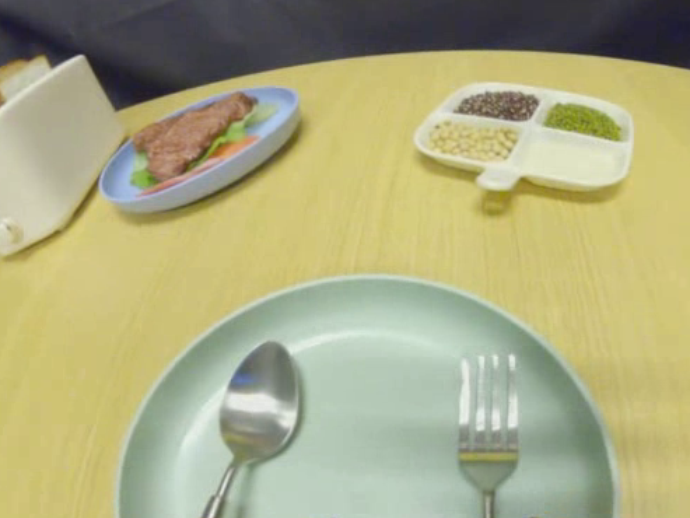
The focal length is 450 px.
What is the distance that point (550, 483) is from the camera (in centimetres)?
13.3

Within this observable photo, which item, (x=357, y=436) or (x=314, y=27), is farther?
(x=314, y=27)

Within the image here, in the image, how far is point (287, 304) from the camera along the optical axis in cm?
20.9

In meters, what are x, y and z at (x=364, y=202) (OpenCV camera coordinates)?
(0.012, -0.044, 0.304)

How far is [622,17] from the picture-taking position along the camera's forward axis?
529mm

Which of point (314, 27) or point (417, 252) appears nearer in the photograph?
point (417, 252)

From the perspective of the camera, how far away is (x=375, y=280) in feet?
0.673

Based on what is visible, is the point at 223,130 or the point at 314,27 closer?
the point at 223,130

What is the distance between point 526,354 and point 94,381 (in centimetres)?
24.1

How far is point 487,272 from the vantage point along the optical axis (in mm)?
232

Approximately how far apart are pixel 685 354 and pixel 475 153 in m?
0.207

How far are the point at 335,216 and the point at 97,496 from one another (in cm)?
24.0

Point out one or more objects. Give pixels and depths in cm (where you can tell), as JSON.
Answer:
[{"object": "pale green plate", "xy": [377, 310], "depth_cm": 20.8}, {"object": "white toaster", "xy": [27, 170]}, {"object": "spoon", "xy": [248, 436], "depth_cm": 17.6}]

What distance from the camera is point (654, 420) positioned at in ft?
0.476

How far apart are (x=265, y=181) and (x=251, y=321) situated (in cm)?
18.1

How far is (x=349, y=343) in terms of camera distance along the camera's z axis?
20.7 cm

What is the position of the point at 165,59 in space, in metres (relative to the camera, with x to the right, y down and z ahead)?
(-0.343, -0.423, 0.688)

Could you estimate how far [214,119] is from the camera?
1.339 ft
